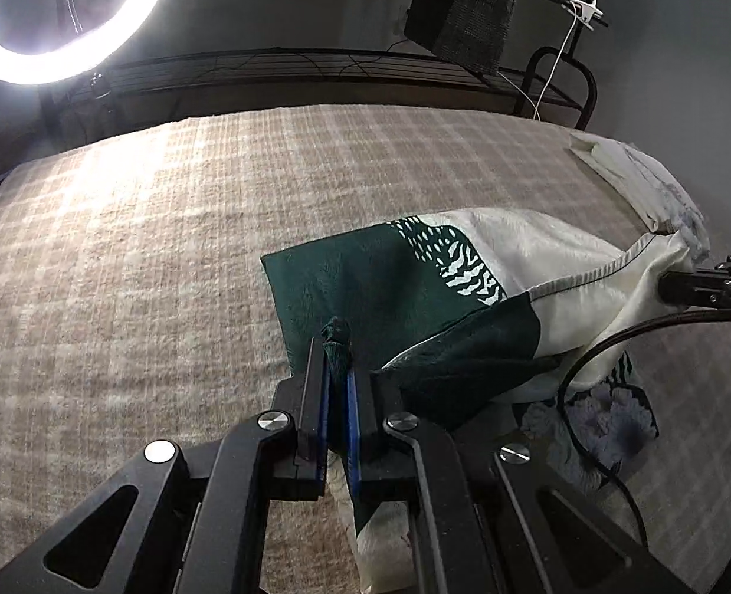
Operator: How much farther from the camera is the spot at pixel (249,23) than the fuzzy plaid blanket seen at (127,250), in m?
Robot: Roughly 0.689 m
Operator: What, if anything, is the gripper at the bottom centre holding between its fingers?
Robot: It is pinching a dark green part of a green and cream cloth.
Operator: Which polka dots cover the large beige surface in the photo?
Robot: None; it has a checked pattern
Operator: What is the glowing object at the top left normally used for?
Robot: Giving light
